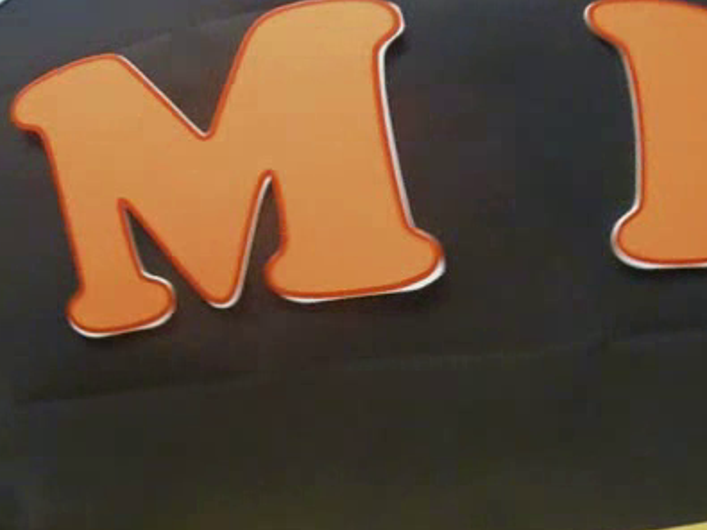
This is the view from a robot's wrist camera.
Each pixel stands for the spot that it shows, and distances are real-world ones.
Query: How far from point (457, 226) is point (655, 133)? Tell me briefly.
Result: Straight-line distance, point (655, 133) to point (457, 226): 20.9 cm.
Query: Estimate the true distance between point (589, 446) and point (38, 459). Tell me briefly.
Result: The distance separating point (589, 446) and point (38, 459) is roughly 62.4 cm.
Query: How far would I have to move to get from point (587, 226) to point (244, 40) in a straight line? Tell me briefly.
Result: From point (587, 226) to point (244, 40) it is 33.9 cm.
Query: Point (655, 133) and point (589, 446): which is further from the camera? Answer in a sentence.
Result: Checking point (655, 133) against point (589, 446), the farther from the camera turns out to be point (589, 446).
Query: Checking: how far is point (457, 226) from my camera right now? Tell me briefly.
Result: The distance from the camera to point (457, 226) is 48.5 cm.
